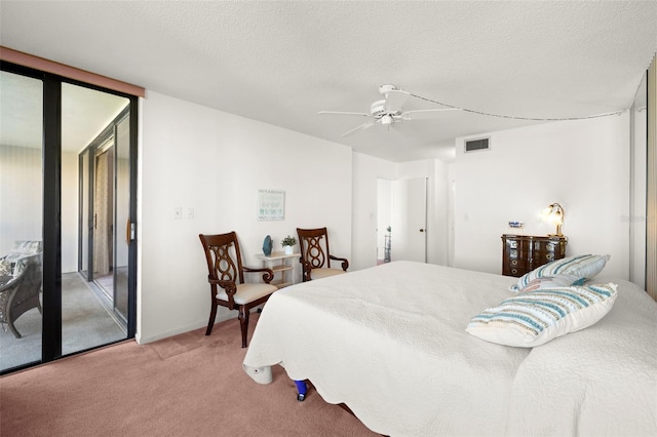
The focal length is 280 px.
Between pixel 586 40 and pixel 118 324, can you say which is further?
pixel 118 324

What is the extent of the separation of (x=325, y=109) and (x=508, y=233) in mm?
3000

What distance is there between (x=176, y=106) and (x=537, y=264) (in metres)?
4.48

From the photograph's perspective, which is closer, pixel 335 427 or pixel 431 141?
pixel 335 427

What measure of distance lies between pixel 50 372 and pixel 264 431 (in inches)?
72.8

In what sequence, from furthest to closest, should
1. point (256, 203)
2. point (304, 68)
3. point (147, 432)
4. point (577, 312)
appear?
1. point (256, 203)
2. point (304, 68)
3. point (147, 432)
4. point (577, 312)

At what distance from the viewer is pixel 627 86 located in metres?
2.55

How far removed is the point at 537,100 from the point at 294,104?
2.48 m

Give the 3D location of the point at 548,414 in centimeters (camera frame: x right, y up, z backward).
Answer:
(70, -62, -90)

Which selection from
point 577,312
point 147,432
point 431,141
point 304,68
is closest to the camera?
point 577,312

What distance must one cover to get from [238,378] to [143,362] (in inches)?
35.3

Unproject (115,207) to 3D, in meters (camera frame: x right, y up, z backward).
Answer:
(-2.21, 0.11, -2.96)

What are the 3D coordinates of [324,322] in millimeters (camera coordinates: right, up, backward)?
(-20, -583, -1590)

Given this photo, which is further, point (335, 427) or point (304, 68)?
point (304, 68)

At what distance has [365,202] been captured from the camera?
5422mm

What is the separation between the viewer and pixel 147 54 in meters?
2.12

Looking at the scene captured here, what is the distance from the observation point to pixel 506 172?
13.1 feet

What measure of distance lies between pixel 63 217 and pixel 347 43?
107 inches

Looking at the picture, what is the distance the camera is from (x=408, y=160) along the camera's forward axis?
19.6 ft

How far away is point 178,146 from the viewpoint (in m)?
2.93

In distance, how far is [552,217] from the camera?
354 cm

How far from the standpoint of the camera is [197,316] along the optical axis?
3.12m

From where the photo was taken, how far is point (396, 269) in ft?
9.11
